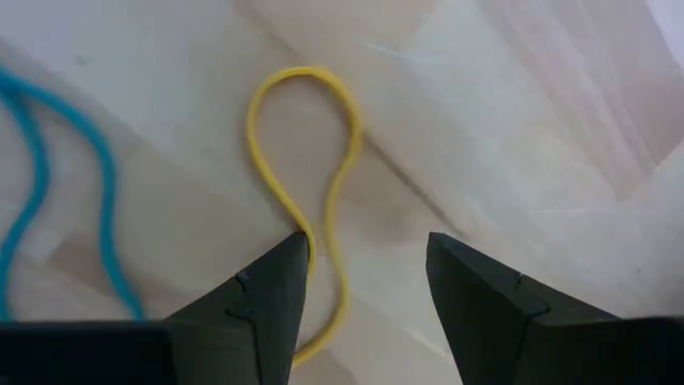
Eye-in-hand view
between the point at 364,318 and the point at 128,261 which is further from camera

The point at 364,318

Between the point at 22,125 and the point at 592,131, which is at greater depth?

The point at 592,131

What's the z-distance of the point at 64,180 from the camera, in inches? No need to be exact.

3 inches

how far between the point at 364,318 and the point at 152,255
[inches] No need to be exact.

3 inches

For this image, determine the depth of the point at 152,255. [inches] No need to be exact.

4 inches

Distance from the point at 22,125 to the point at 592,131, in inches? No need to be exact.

6 inches

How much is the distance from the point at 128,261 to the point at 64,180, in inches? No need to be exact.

1 inch

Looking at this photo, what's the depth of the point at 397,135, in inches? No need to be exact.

4 inches

